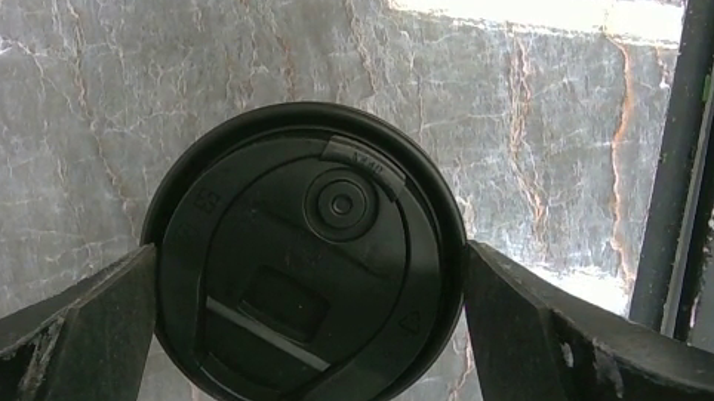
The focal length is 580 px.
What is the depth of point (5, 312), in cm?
26.3
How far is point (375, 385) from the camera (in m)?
0.15
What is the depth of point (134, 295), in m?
0.13
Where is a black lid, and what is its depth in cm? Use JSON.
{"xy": [305, 228], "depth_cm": 14.4}
